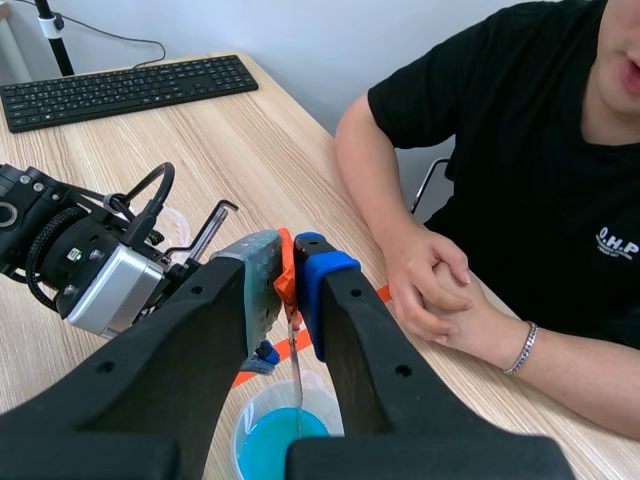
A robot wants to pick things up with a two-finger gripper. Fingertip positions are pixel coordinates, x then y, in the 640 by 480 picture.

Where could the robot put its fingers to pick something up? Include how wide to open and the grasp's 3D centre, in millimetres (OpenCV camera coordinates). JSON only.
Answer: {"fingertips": [[141, 252], [189, 181]], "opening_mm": 66, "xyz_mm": [-102, -16, 253]}

